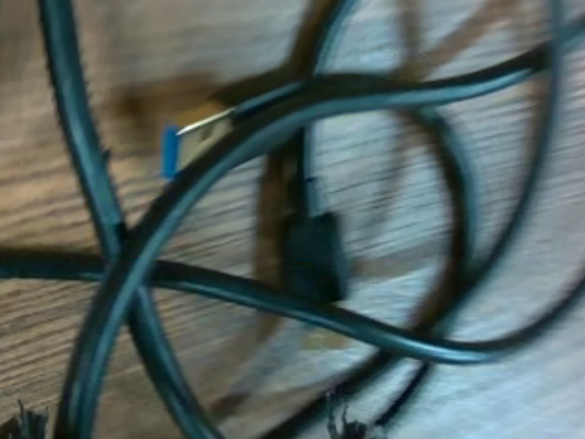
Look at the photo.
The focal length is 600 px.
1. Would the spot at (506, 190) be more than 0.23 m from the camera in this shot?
no
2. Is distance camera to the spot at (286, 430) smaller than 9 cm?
no
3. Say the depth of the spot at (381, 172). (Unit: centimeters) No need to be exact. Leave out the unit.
16
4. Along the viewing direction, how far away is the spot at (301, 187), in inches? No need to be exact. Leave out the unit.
5
